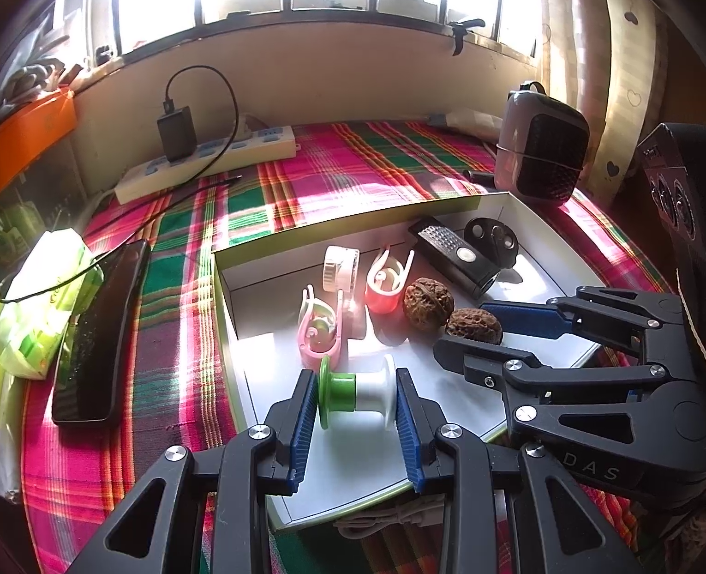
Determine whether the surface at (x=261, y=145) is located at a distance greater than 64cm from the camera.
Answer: no
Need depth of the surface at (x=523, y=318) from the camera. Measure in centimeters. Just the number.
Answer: 13.8
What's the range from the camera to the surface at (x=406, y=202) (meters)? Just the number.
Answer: 0.259
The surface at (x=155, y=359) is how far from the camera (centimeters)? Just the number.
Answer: 14.3
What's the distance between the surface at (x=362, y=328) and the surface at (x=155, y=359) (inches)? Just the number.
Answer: 5.2
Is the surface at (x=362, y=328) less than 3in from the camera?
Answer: no
